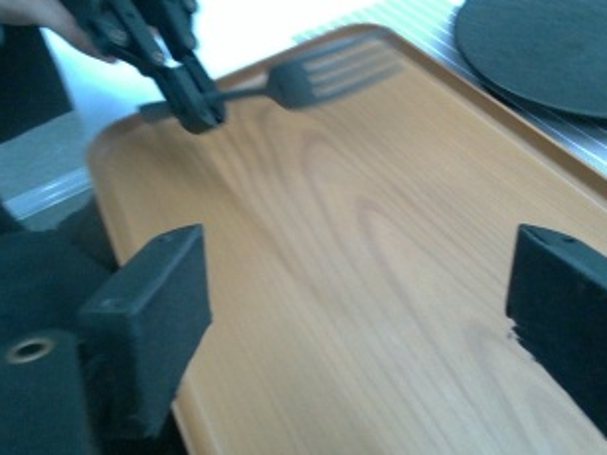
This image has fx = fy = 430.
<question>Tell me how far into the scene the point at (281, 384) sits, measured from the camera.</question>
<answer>about 0.209 m</answer>
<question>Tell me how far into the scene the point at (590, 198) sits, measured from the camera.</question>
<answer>about 0.246 m</answer>
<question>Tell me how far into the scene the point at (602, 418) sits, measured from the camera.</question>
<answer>about 0.073 m</answer>
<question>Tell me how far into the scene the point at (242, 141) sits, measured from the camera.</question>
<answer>about 0.314 m</answer>
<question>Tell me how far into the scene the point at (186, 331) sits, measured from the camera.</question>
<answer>about 0.088 m</answer>
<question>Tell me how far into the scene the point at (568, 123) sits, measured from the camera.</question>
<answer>about 0.288 m</answer>
